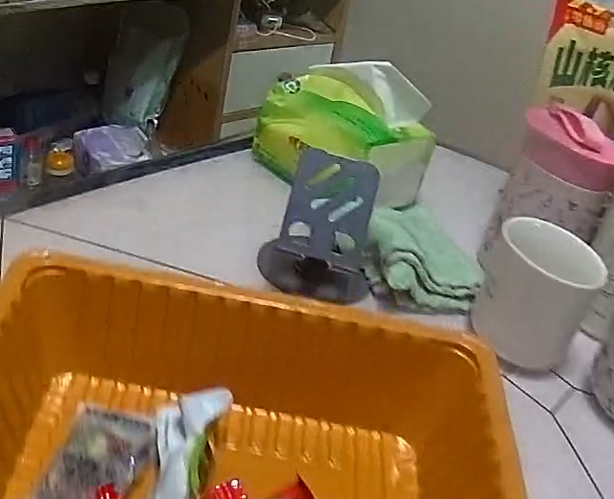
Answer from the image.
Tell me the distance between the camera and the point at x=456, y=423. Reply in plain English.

Seen from the camera, the point at x=456, y=423 lies at a depth of 39.0 cm.

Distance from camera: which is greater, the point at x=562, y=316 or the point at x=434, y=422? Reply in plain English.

Between the point at x=562, y=316 and the point at x=434, y=422, the object deeper in the scene is the point at x=562, y=316.

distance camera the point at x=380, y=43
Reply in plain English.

The distance from the camera to the point at x=380, y=43 is 139.4 cm.

